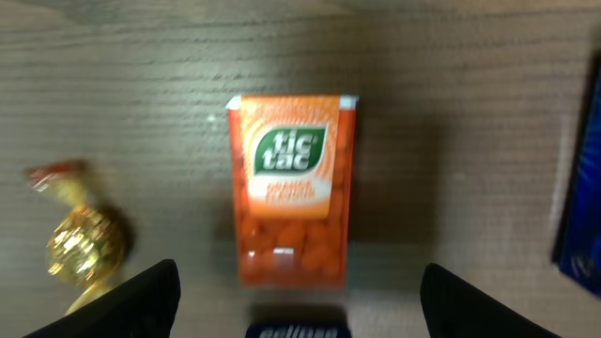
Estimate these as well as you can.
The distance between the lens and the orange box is 4 in.
